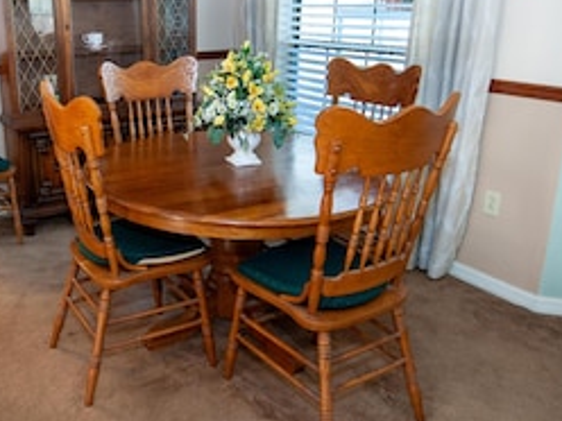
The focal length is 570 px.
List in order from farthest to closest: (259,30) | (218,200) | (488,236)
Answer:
(259,30) → (488,236) → (218,200)

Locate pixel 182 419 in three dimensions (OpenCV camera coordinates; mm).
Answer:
(-357, 710, 1978)

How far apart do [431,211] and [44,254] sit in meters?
2.10

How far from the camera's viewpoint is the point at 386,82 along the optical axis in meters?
2.82

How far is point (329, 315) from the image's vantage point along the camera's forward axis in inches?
71.4

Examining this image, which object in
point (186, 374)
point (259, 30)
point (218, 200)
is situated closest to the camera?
point (218, 200)

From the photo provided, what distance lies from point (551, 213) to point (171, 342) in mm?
1771

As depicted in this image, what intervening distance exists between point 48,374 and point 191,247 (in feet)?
2.46

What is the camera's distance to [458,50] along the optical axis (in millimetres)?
2872

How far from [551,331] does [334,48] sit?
75.0 inches

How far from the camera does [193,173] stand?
6.99 ft

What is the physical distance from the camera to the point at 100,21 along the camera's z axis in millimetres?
3509

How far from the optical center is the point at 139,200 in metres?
1.82

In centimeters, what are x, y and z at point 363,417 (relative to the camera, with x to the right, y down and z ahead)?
(24, 69, 212)

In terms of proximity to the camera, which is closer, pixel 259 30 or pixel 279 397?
pixel 279 397

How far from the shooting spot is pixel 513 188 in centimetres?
297

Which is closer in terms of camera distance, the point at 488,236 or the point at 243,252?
the point at 243,252

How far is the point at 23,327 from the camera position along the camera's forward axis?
2.38 metres

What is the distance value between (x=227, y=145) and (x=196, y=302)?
0.71 metres

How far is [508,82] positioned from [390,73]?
52cm

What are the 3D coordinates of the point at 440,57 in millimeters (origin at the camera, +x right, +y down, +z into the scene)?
(723, -753, 2947)

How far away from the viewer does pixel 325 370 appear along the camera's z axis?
1.83m
